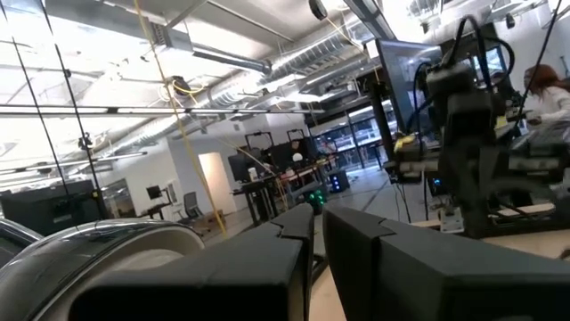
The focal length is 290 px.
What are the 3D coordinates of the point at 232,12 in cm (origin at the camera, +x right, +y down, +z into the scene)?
(-67.7, -187.2, 356.6)

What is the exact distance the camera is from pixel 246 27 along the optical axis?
3938mm

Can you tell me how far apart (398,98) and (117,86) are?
4.265 meters

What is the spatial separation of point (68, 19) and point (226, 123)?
323.8 centimetres

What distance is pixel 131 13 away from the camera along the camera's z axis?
2.823m

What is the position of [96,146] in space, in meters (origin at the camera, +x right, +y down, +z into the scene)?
(-3.392, -0.301, 5.088)

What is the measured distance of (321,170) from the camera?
16.988 ft

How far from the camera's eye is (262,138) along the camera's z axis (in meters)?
5.450

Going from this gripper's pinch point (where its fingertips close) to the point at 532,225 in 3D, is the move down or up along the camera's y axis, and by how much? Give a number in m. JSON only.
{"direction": "down", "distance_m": 0.111}

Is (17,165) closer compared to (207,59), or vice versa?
(207,59)

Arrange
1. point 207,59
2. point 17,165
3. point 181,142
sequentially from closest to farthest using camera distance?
point 207,59
point 17,165
point 181,142

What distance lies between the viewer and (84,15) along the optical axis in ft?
8.368

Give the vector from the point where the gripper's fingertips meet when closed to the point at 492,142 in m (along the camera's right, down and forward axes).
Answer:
(0.249, -0.046, 0.250)

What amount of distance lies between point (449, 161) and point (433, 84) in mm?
122

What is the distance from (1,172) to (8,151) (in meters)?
0.310

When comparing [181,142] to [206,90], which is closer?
[206,90]

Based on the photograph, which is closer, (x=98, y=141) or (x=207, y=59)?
(x=207, y=59)

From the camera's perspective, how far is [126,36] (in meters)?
2.837

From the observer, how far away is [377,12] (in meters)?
3.721

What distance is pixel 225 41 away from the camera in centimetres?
412.9

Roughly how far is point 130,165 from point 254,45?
10.504 feet

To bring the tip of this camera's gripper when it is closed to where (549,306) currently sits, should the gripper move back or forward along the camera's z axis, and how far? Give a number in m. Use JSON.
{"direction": "back", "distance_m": 0.074}

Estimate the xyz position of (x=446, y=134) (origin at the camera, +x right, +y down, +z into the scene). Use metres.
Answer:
(0.208, -0.038, 0.374)

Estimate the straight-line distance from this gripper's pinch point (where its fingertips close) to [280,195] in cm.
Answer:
468.5

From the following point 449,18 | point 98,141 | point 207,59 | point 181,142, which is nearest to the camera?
point 207,59

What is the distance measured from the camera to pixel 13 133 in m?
3.922

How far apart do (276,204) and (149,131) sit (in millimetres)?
2819
